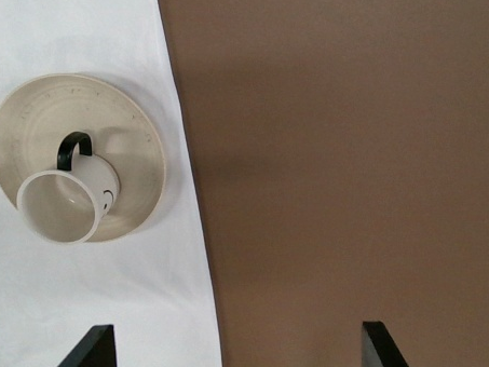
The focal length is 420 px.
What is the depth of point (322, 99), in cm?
52.2
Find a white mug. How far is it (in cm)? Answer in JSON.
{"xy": [64, 203], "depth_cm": 56.6}
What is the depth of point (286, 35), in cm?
49.7
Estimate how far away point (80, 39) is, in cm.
50.2
